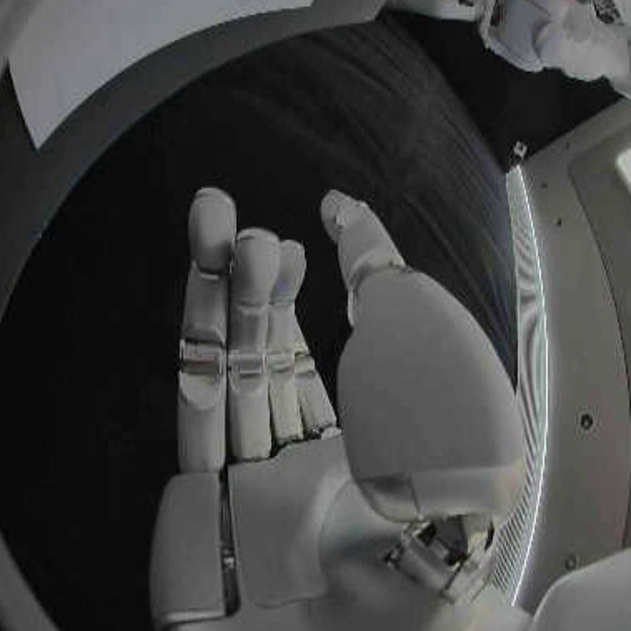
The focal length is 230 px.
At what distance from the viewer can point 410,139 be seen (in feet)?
3.639

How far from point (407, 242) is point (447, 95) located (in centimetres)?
179.2

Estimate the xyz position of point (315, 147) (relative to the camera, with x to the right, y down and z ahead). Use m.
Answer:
(-0.011, -0.530, 0.796)

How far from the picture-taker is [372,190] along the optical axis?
2.975ft

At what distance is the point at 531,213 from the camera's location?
171.4 centimetres

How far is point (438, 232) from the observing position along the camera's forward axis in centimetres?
110.2

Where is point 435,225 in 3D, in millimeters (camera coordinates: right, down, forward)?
(658, -401, 1094)

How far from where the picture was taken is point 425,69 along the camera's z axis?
1.440 metres

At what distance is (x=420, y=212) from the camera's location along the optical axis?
3.432ft

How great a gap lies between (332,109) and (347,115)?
0.084 m

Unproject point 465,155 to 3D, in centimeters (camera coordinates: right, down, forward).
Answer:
(127.7, -112.2, 148.2)

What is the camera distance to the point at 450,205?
47.76 inches

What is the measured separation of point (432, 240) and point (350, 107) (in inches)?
27.35

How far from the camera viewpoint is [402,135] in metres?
1.075

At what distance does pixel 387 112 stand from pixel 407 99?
1.171 ft

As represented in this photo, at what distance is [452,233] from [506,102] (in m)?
2.133

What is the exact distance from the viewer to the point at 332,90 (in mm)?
877

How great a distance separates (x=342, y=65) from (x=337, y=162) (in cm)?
61.5
